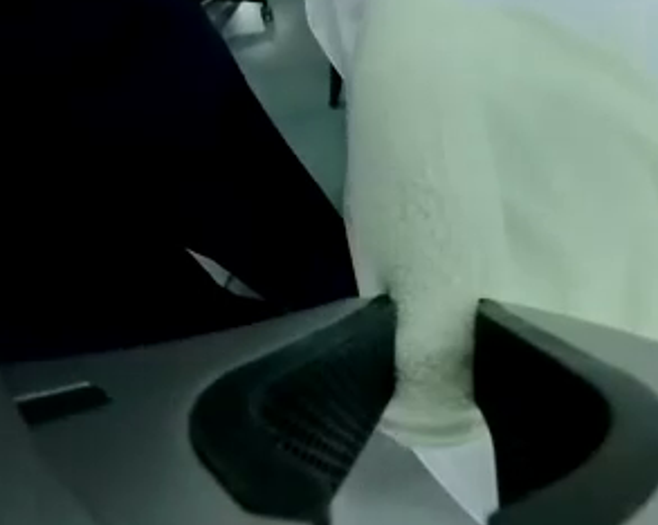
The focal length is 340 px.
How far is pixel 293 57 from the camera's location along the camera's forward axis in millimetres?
1185

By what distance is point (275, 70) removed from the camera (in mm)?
1169

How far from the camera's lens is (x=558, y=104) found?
6.05 inches

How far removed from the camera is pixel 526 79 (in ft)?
0.53

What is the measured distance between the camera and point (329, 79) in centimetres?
112.6

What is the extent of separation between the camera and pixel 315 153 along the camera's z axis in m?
1.03

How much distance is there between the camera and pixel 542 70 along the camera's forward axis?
162mm

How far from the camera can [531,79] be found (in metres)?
0.16
